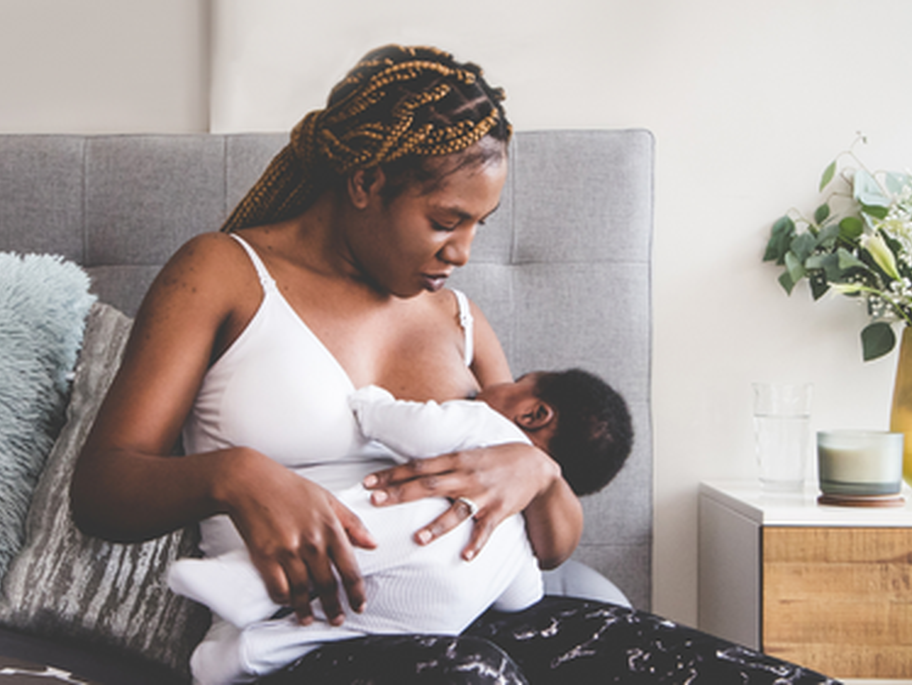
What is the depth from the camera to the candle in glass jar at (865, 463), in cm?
153.1
